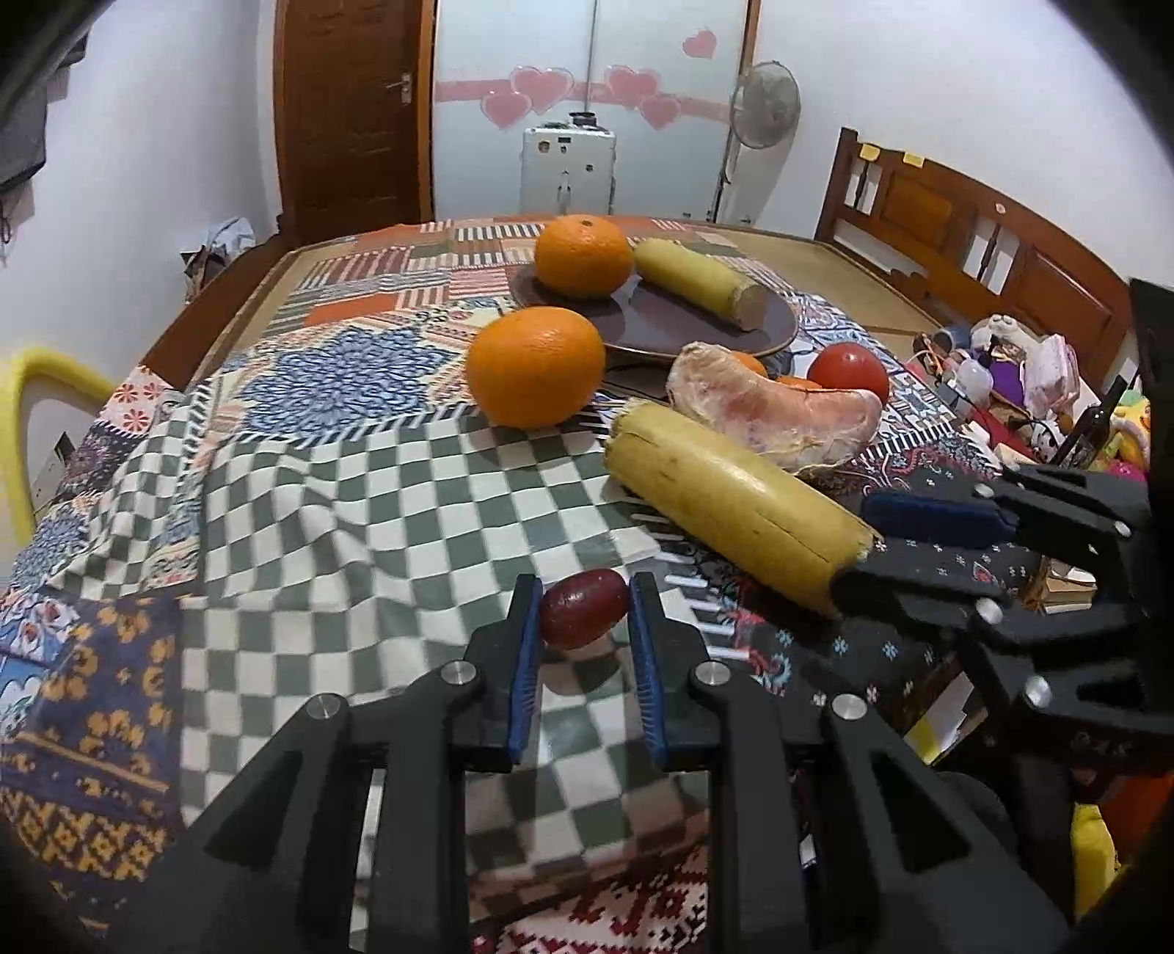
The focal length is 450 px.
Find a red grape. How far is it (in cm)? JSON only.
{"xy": [585, 607], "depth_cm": 11.2}
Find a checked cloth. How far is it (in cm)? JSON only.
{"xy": [366, 514], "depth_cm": 16.5}
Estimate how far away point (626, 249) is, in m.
0.274
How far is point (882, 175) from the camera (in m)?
1.064
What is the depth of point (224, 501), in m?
0.151
